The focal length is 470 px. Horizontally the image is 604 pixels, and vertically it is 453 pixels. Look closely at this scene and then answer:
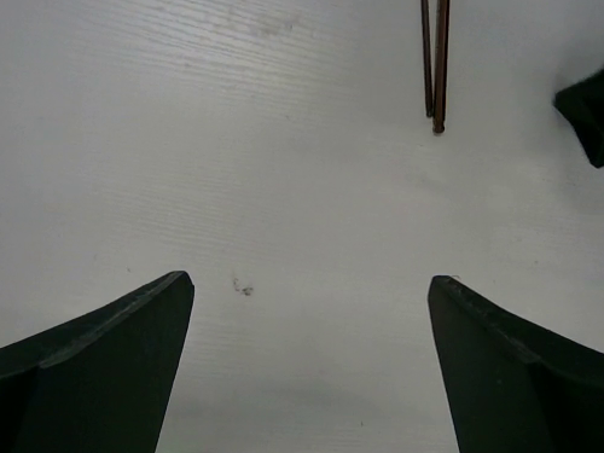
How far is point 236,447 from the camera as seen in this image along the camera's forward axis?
361 millimetres

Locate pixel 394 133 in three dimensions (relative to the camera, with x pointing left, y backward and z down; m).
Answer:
(-0.068, -0.343, -0.068)

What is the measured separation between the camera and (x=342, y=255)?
351 mm

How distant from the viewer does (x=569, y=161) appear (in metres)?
0.359

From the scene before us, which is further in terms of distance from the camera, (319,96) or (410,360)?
(410,360)

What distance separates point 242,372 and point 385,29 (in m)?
0.271

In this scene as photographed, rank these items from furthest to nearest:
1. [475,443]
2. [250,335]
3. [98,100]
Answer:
[250,335], [98,100], [475,443]

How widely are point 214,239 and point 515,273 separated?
9.26 inches

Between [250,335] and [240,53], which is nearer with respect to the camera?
[240,53]

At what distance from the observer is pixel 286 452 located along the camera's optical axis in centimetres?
36.6

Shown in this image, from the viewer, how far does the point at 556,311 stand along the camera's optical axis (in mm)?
374

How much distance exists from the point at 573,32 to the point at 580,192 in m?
0.123

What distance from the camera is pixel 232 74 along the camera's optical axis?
327mm

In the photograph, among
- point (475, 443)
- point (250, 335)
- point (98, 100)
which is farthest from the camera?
point (250, 335)

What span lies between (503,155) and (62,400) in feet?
1.135

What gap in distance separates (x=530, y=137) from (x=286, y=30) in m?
0.200

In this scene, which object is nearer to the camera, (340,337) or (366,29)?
(366,29)

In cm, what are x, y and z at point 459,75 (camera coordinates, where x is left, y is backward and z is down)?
(-11.7, -34.2, -11.1)

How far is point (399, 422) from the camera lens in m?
0.373

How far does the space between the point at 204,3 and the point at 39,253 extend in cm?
20.3

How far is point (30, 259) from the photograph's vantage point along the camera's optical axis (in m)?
0.330

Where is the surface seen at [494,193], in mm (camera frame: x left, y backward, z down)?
(-149, -356, -25)

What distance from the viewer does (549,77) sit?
1.145 ft
